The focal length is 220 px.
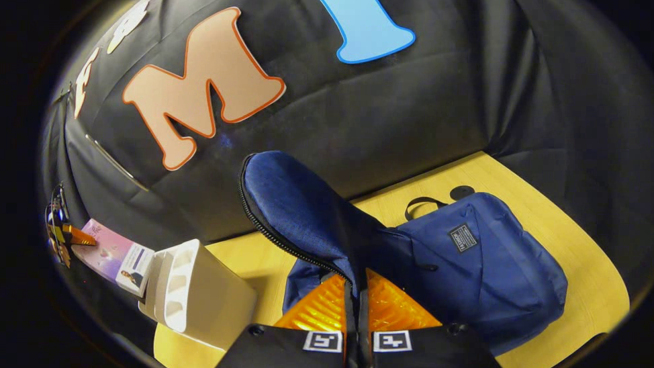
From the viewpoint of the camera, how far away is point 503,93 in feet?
1.176

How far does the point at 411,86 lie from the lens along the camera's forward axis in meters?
0.381

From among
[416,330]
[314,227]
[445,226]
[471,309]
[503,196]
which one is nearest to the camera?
[416,330]

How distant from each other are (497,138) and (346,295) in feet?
1.994

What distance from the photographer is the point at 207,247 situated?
666mm

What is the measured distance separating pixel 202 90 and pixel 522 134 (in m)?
0.818

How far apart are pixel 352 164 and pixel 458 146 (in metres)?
0.281

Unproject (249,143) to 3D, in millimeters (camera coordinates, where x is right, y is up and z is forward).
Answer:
(-171, 98, 440)

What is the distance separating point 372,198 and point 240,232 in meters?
0.419

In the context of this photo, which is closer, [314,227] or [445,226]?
[314,227]

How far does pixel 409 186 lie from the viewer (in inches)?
20.07

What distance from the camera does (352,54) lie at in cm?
34.7

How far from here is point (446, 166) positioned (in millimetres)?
503

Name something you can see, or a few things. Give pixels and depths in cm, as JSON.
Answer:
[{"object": "schoolbag", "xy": [468, 263], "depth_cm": 21.9}]

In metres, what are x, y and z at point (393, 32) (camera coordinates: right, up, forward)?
(0.116, 0.347, 0.314)

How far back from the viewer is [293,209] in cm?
12.5

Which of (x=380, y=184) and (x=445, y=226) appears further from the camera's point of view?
(x=380, y=184)

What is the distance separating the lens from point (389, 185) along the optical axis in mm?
537
